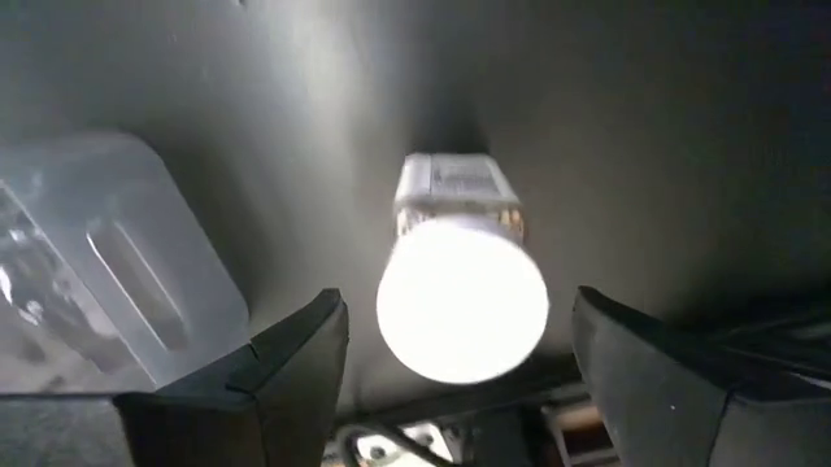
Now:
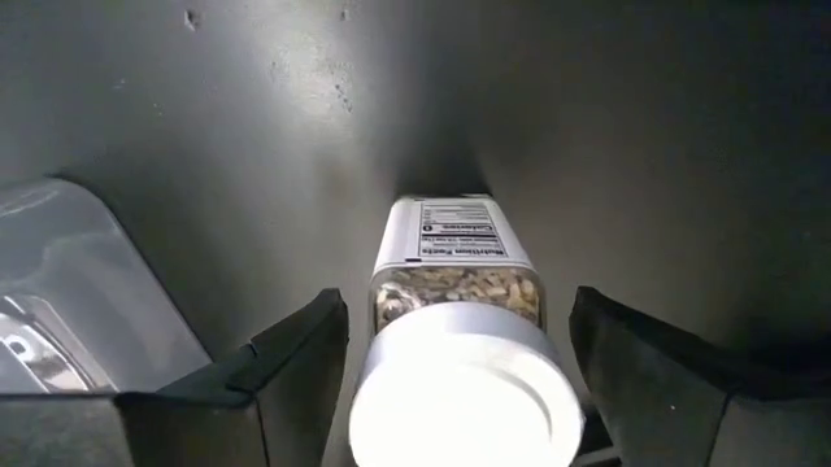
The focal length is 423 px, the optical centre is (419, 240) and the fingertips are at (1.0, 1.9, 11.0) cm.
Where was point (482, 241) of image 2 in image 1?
[482, 185]
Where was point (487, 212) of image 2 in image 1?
[487, 166]
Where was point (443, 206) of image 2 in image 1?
[450, 161]
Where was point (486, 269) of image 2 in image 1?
[483, 202]
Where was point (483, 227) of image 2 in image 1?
[483, 177]
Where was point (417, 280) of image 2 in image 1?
[428, 206]
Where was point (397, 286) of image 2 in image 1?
[413, 209]
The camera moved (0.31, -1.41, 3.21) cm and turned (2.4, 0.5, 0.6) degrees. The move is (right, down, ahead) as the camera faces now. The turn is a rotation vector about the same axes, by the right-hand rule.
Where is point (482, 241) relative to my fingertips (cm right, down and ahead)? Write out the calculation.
Same point in image 1: (482, 185)
Lens distortion: small
With the camera's turn undone = (482, 185) rotated by (-2.4, -0.5, -0.6) degrees = (477, 202)
Shift in y = 202 - 241 = -39 px
Pixels from centre = 202 - 240 = -38 px
Depth = (focal length × move down - pixels from centre × move ahead) / shift = (423 × (-1.41) - (-38) × 3.21) / (-39) = (-596.43 - (-121.98)) / (-39) = -474.45 / (-39) = 12.2 cm
Right of the camera = (x - centre x) × depth / focal length = (482 - 419) × 12.2 / 423 = 1.8 cm
Down from the camera = (y - centre y) × depth / focal length = (241 - 240) × 12.2 / 423 = 0.0 cm
Offset = (right, down, depth) - fingertips = (1.8, 0.0, 12.2) - (1.0, 1.9, 11.0) = (0.8, -1.9, 1.2) cm
Between the fingers? no
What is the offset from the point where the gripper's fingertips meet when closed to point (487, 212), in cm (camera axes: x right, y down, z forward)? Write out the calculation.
Same point in image 1: (487, 166)
Lens distortion: small
With the camera's turn undone = (487, 166) rotated by (-2.4, -0.5, -0.6) degrees = (482, 184)
Shift in y = 184 - 212 = -28 px
Pixels from centre = 184 - 240 = -56 px
Depth = (focal length × move down - pixels from centre × move ahead) / shift = (423 × (-1.41) - (-56) × 3.21) / (-28) = (-596.43 - (-179.76)) / (-28) = -416.67 / (-28) = 14.9 cm
Right of the camera = (x - centre x) × depth / focal length = (487 - 419) × 14.9 / 423 = 2.4 cm
Down from the camera = (y - centre y) × depth / focal length = (212 - 240) × 14.9 / 423 = -1.0 cm
Offset = (right, down, depth) - fingertips = (2.4, -1.0, 14.9) - (1.0, 1.9, 11.0) = (1.4, -2.9, 3.9) cm
Between the fingers? no
